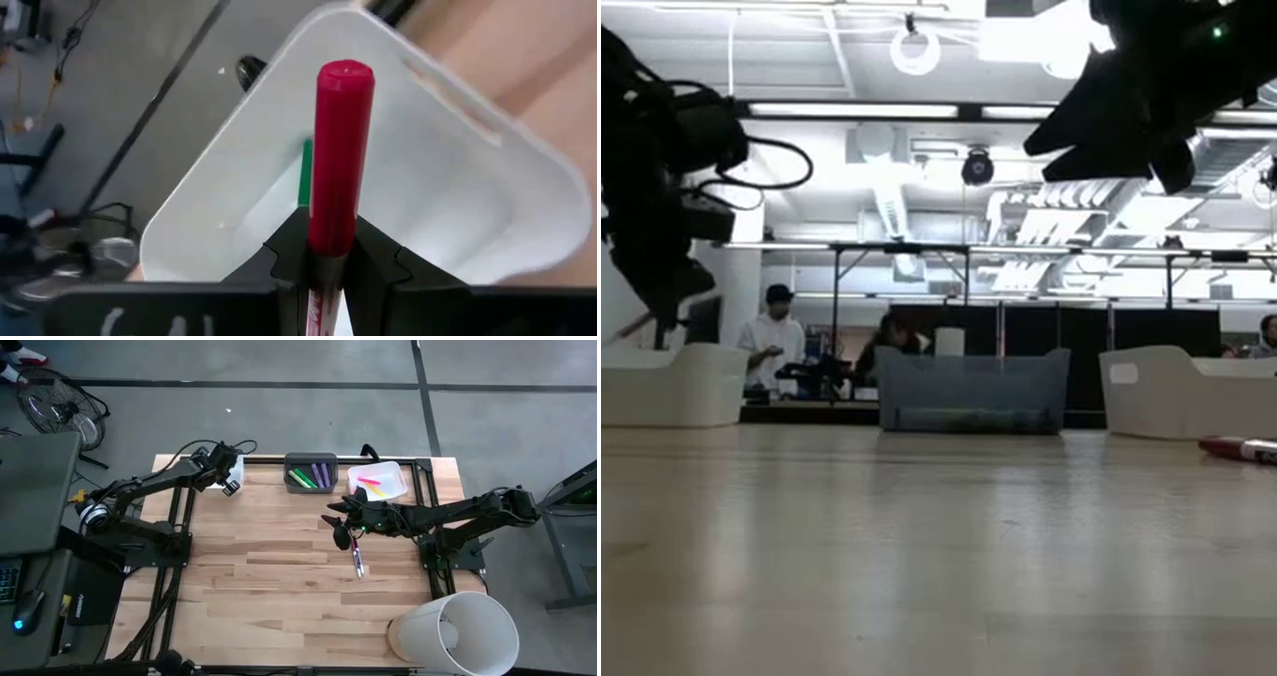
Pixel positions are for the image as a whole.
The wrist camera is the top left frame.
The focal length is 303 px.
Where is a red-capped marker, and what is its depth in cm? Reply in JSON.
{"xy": [342, 140], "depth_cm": 5.5}
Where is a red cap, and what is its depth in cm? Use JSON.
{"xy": [328, 244], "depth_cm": 7.4}
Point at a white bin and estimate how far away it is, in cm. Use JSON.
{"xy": [234, 197], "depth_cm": 21.6}
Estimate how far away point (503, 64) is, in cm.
17.0
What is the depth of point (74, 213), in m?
2.070
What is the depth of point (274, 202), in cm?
23.6
